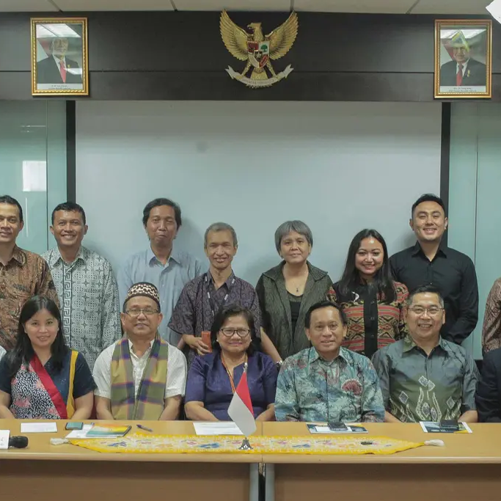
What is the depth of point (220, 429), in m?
2.826
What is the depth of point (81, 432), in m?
2.713
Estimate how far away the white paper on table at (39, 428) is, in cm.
280.7
